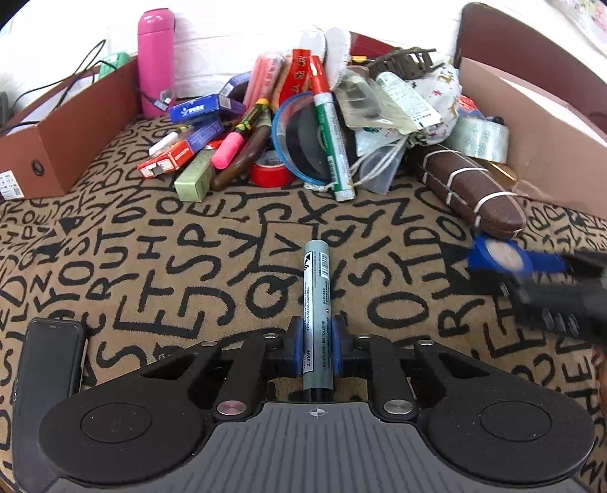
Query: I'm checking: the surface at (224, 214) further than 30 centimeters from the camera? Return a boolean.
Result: false
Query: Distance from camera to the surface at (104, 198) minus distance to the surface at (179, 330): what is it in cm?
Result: 7.5
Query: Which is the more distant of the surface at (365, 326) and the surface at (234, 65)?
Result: surface at (234, 65)
